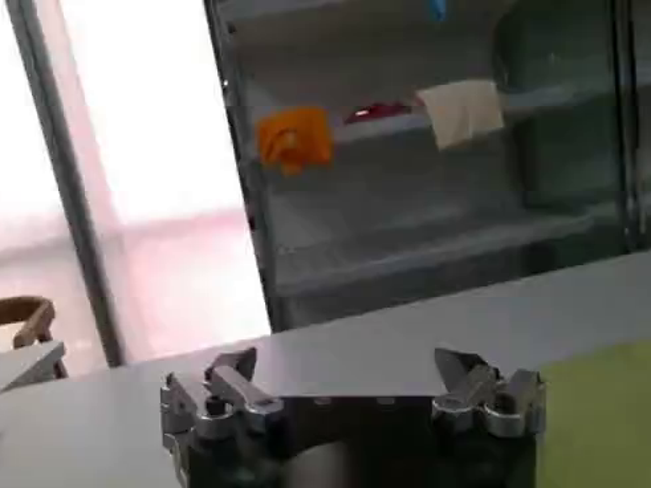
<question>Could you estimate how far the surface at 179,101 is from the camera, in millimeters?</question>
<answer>1624 millimeters</answer>
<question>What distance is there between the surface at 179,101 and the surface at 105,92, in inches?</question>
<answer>11.1 inches</answer>
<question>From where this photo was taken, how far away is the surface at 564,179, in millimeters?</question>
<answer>1348 millimeters</answer>
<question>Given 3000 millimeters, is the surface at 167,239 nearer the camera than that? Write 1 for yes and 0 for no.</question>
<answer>1</answer>
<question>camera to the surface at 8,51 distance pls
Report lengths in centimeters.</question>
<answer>157.5 centimeters</answer>
